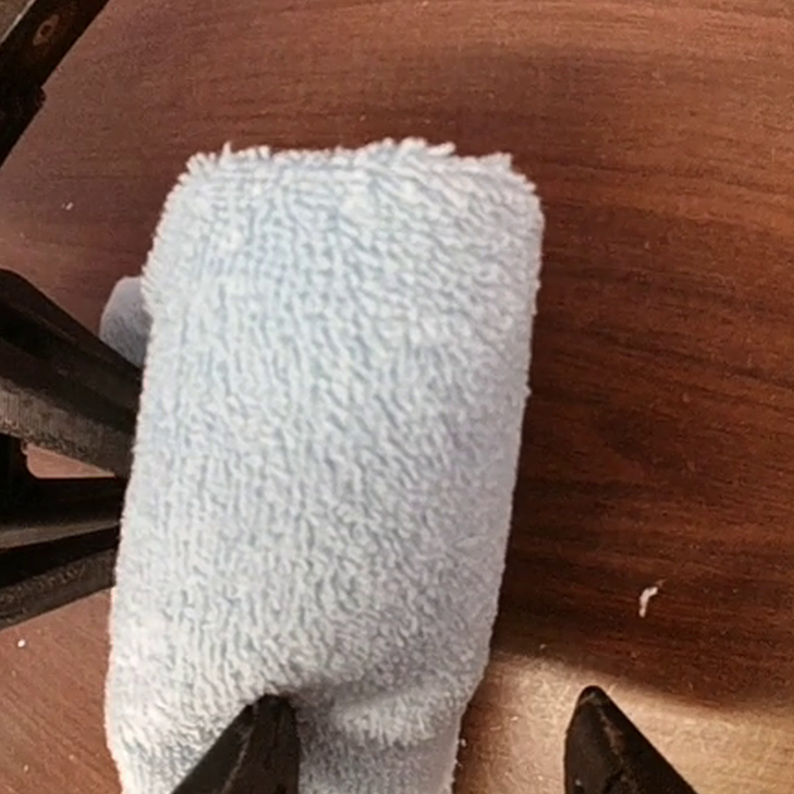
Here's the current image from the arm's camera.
[request] What's the spacing between the jaw tips and the blue towel at 332,308?
1: 10 cm
2: 3 cm
3: 7 cm
4: 5 cm
[reply] 3: 7 cm
